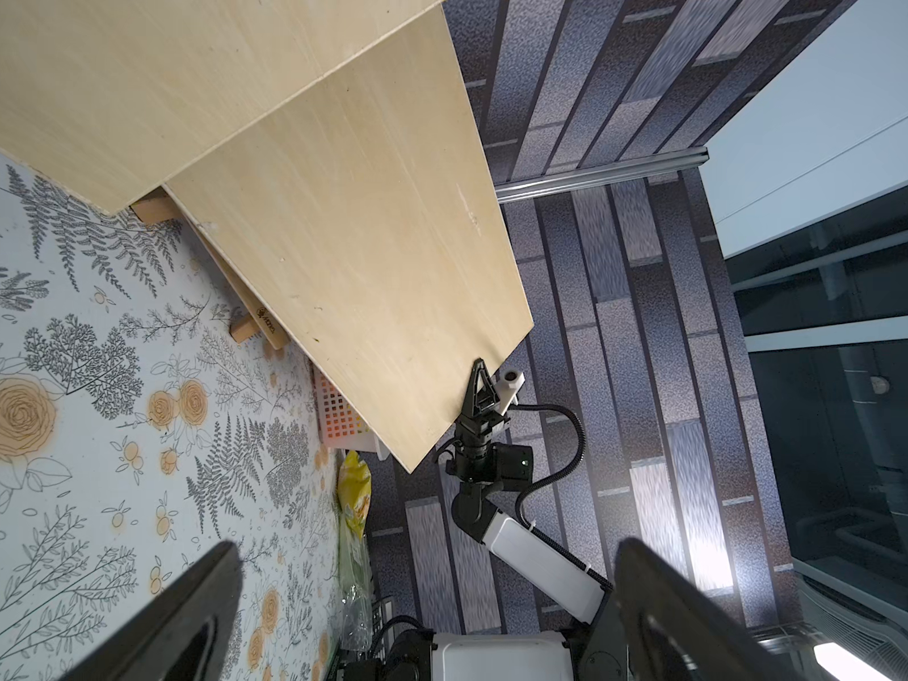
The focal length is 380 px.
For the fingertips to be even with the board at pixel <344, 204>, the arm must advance 12.6 inches.
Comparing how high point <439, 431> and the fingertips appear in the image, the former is higher.
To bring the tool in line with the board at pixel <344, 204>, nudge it left.
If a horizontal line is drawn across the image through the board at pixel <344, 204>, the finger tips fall below it.
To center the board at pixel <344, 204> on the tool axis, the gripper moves 3.0 inches to the left and 1.2 inches up.
